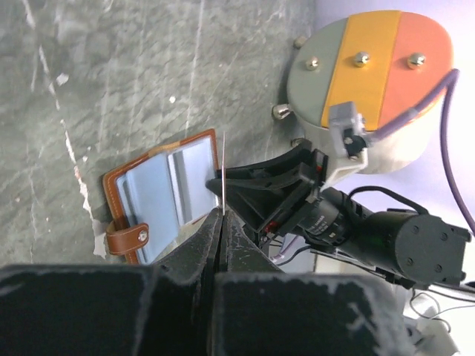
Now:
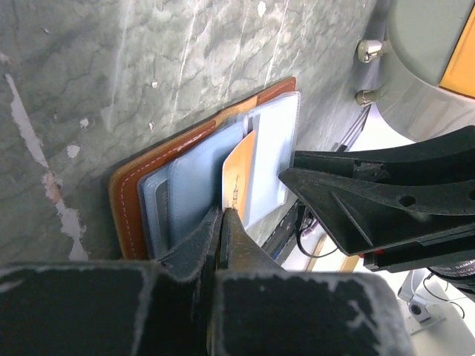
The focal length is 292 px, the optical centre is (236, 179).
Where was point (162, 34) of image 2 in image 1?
[119, 115]
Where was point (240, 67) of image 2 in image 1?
[164, 126]
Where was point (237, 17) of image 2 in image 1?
[157, 104]
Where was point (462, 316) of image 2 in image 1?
[448, 329]
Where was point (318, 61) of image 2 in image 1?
[231, 120]
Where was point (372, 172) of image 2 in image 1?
[261, 175]
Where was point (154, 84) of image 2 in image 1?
[117, 134]
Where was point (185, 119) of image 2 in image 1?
[135, 150]
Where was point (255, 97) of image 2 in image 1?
[178, 141]
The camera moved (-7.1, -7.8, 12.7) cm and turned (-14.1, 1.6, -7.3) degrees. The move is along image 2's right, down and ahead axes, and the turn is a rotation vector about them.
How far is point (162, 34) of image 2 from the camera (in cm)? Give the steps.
In image 1: (119, 115)
Lens distortion: small
Corrected for the turn = (119, 115) rotated by (14.1, -1.6, 7.3) degrees = (112, 15)
Parallax in x = 112 − 162 = -50 px
Pixels from centre = 112 − 236 = -124 px
Depth = (focal length × move right − pixels from centre × move ahead) / parallax = (292 × (-7.1) − (-124) × 12.7) / (-50) = (-2073.2 − (-1574.8)) / (-50) = -498.4 / (-50) = 10.0 cm
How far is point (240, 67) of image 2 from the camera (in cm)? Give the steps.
In image 1: (164, 126)
Lens distortion: small
Corrected for the turn = (164, 126) rotated by (14.1, -1.6, 7.3) degrees = (162, 36)
Parallax in x = 162 − 240 = -78 px
Pixels from centre = 162 − 236 = -74 px
Depth = (focal length × move right − pixels from centre × move ahead) / parallax = (292 × (-7.1) − (-74) × 12.7) / (-78) = (-2073.2 − (-939.8)) / (-78) = -1133.4 / (-78) = 14.5 cm
